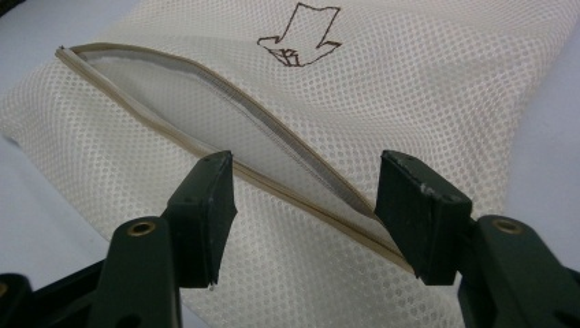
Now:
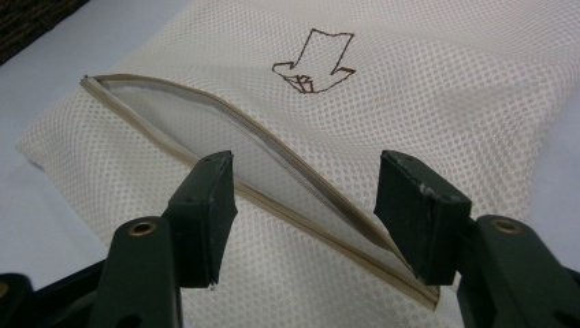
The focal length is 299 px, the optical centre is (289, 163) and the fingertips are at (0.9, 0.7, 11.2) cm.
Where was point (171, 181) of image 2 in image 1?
[154, 155]
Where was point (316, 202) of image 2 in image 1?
[308, 178]
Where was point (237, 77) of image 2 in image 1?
[220, 48]
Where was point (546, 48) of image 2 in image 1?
[529, 23]
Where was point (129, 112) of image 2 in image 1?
[108, 85]
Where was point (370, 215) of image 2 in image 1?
[361, 190]
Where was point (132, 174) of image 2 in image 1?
[112, 147]
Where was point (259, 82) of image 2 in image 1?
[243, 54]
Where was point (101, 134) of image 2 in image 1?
[79, 106]
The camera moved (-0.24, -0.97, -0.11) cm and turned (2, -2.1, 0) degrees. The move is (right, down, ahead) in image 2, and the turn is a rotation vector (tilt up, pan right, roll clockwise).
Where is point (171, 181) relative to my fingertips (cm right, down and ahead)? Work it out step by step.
Same point in image 1: (154, 155)
Lens distortion: small
With the camera's turn undone = (154, 155) rotated by (-2, 2.1, 0) degrees = (167, 165)
Disparity in y = 165 − 181 = -16 px
Pixels from centre = 165 − 163 = 2 px
Depth = (focal length × move down − pixels from centre × move ahead) / disparity = (299 × (-0.97) − 2 × (-0.11)) / (-16) = (-290.03 − (-0.22)) / (-16) = -289.81 / (-16) = 18.1 cm
Right of the camera = (x − centre x) × depth / focal length = (171 − 289) × 18.1 / 299 = -7.1 cm
Down from the camera = (y − centre y) × depth / focal length = (181 − 163) × 18.1 / 299 = 1.1 cm
Offset = (right, down, depth) − fingertips = (-7.1, 1.1, 18.1) − (0.9, 0.7, 11.2) = (-8.0, 0.4, 6.9) cm
Is that point where the fingertips would close? no
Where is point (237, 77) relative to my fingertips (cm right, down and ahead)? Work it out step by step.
Same point in image 1: (220, 48)
Lens distortion: small
With the camera's turn undone = (220, 48) rotated by (-2, 2.1, 0) degrees = (232, 61)
Disparity in y = 61 − 77 = -16 px
Pixels from centre = 61 − 163 = -102 px
Depth = (focal length × move down − pixels from centre × move ahead) / disparity = (299 × (-0.97) − (-102) × (-0.11)) / (-16) = (-290.03 − 11.22) / (-16) = -301.25 / (-16) = 18.8 cm
Right of the camera = (x − centre x) × depth / focal length = (237 − 289) × 18.8 / 299 = -3.3 cm
Down from the camera = (y − centre y) × depth / focal length = (77 − 163) × 18.8 / 299 = -5.4 cm
Offset = (right, down, depth) − fingertips = (-3.3, -5.4, 18.8) − (0.9, 0.7, 11.2) = (-4.2, -6.1, 7.6) cm
Is that point where the fingertips would close? no
